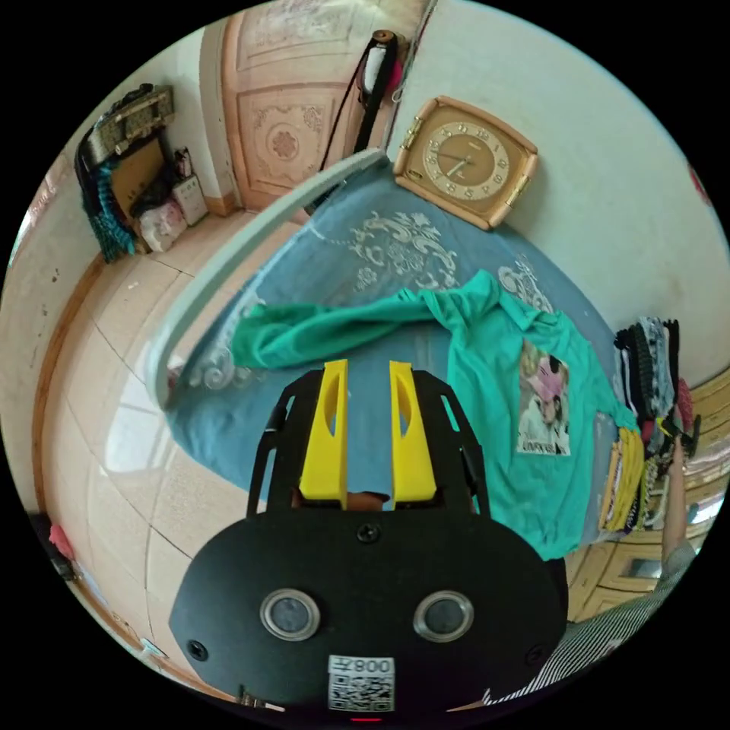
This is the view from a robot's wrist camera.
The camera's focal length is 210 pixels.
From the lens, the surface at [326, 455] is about 7.2 cm away.
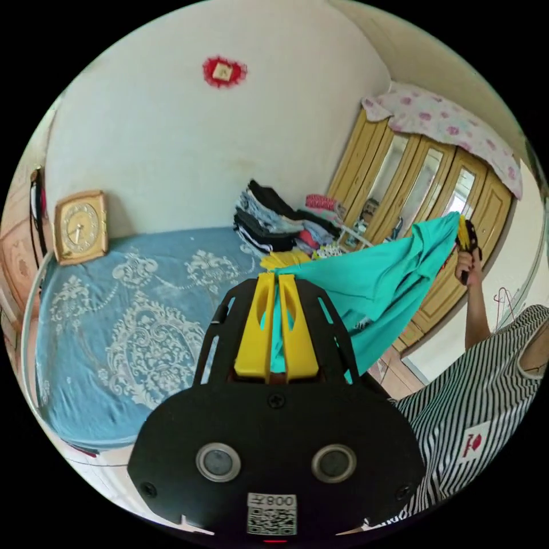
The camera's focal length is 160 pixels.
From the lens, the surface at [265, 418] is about 4.2 cm away.
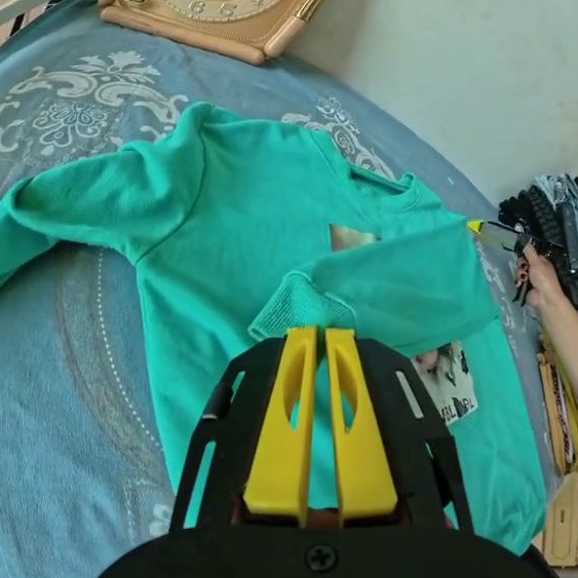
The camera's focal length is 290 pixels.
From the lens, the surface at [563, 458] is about 45.7 cm away.
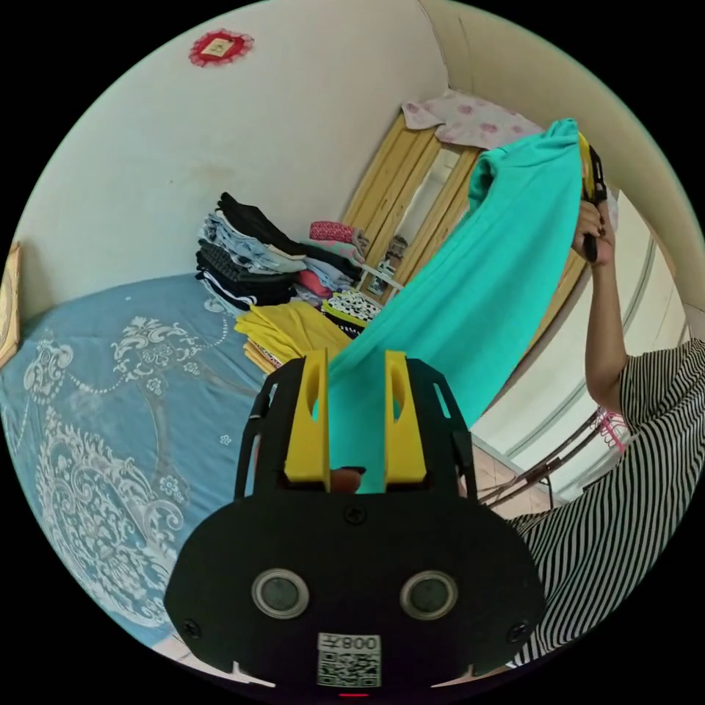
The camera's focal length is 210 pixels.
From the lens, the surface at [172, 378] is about 41.0 cm away.
